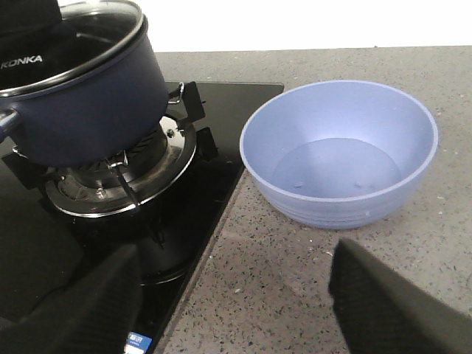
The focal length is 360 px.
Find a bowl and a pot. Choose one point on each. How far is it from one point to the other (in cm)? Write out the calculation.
Bowl: at (336, 151), depth ≈ 35.1 cm
Pot: at (84, 92), depth ≈ 28.9 cm
Gap across the image ≈ 22.2 cm
Depth gap = 35.1 - 28.9 = 6.2 cm
Distance = √(gap across the image² + depth gap²) = √(22.2² + 6.2²) = 23.0 cm
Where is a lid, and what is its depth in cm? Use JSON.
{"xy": [41, 58], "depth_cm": 28.8}
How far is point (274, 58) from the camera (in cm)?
54.1
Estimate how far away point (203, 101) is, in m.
0.49
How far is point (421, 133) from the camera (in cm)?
28.0
